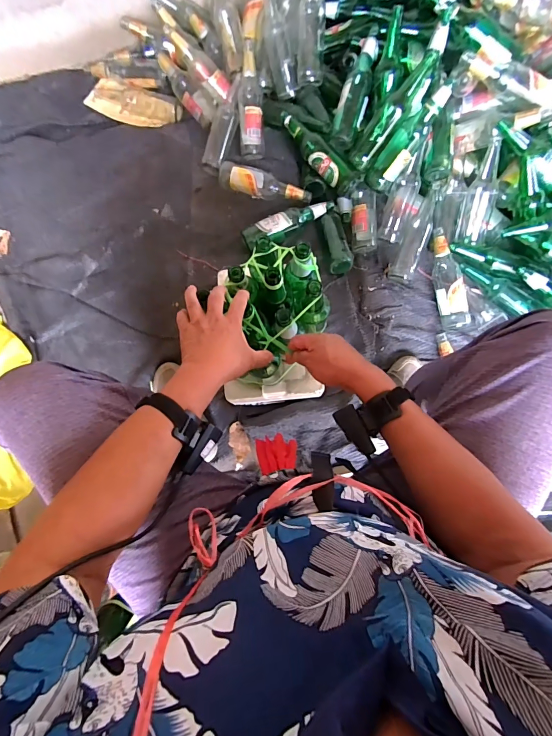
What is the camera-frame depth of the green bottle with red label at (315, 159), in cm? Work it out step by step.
Opposite edges: (282, 116), (351, 188)
True size across the view ≈ 25.9 cm
Size in the image = √((351 − 282)² + (188 − 116)²) = 100 px
Focal length ≈ 360 px
Distance from the camera = focal length × true size / size in the image = 360 × 25.9 / 100 = 93.2 cm
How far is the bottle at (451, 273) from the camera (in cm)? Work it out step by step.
Opposite edges: (438, 228), (458, 329)
True size across the view ≈ 27.1 cm
Size in the image = √((458 − 438)² + (329 − 228)²) = 103 px
Distance from the camera = focal length × true size / size in the image = 360 × 27.1 / 103 = 94.7 cm
